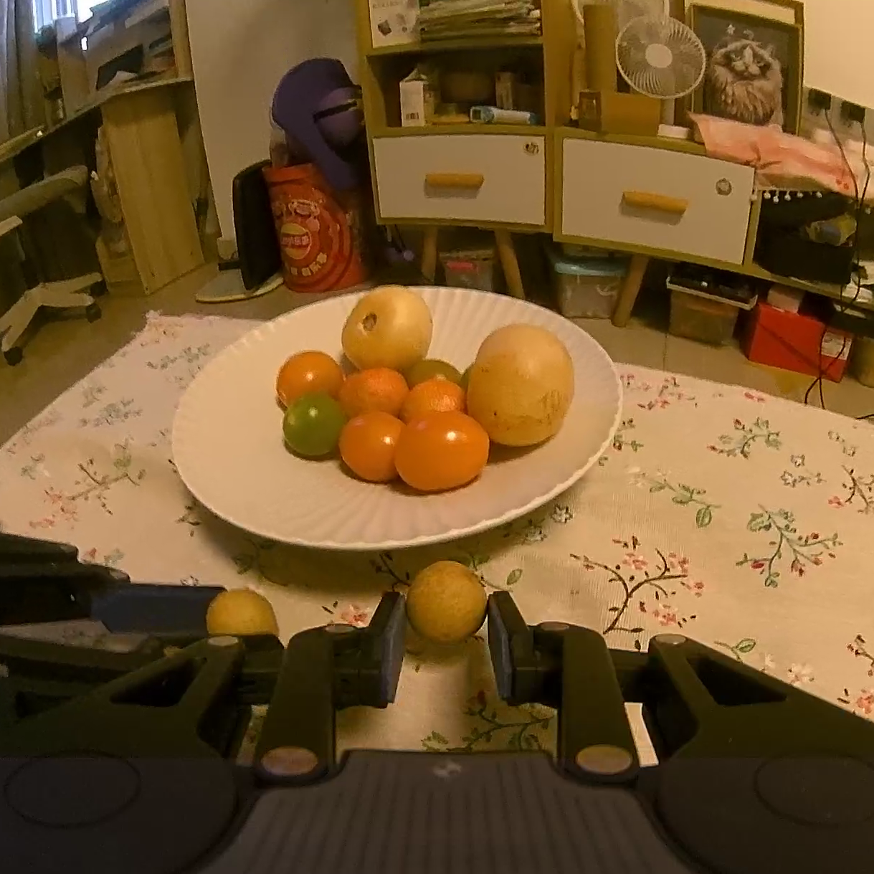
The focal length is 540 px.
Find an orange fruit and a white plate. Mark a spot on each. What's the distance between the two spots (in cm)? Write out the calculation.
Orange fruit: at (368, 443), depth ~ 22.9 cm
White plate: at (232, 459), depth ~ 22.6 cm
Difference across the image ~ 6.2 cm
Depth difference = 22.9 - 22.6 = 0.3 cm
Straight-line distance = sqrt(difference across the image**2 + depth difference**2) = sqrt(6.2**2 + 0.3**2) = 6.2 cm
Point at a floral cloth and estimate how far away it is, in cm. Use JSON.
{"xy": [849, 559], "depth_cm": 18.8}
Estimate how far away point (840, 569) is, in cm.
18.5
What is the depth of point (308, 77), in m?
0.921
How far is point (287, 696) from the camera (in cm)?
7.2
